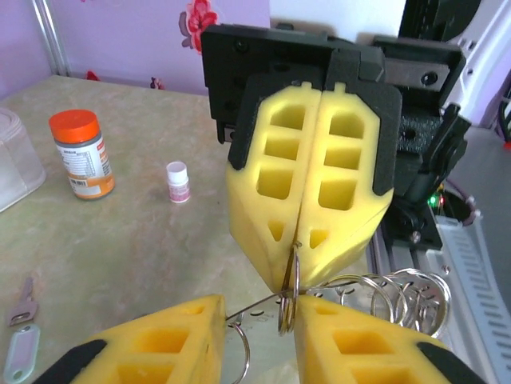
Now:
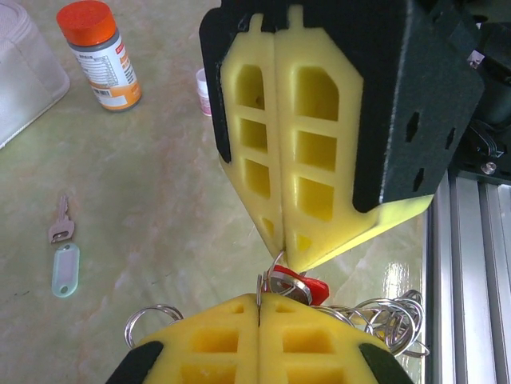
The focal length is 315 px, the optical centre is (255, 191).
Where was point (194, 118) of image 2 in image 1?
[163, 205]
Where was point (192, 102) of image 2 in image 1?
[161, 191]
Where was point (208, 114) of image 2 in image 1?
[176, 201]
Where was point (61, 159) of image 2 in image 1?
[29, 243]
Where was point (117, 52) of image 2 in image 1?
[98, 149]
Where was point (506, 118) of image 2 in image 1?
[421, 197]
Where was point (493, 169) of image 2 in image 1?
[418, 237]
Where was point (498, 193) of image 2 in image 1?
[427, 258]
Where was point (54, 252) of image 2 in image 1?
[12, 335]
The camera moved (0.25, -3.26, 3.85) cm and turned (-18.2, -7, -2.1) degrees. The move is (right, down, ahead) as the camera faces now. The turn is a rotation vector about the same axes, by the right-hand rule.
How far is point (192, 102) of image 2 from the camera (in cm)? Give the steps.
In image 1: (161, 191)
Lens distortion: small
With the camera's turn undone = (161, 191) rotated by (18.2, 7, 2.1) degrees = (200, 86)
Shift in y = 86 - 102 = -16 px
Pixels from centre = 86 - 191 = -105 px
Depth = (focal length · move down - pixels from centre · move ahead) / shift = (315 · (-3.26) - (-105) · 3.85) / (-16) = (-1026.9 - (-404.25)) / (-16) = -622.65 / (-16) = 38.9 cm
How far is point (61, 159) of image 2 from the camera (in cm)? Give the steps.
In image 1: (29, 243)
Lens distortion: small
With the camera's turn undone = (29, 243) rotated by (18.2, 7, 2.1) degrees = (83, 135)
Shift in y = 135 - 159 = -24 px
Pixels from centre = 135 - 191 = -56 px
Depth = (focal length · move down - pixels from centre · move ahead) / shift = (315 · (-3.26) - (-56) · 3.85) / (-24) = (-1026.9 - (-215.6)) / (-24) = -811.3 / (-24) = 33.8 cm
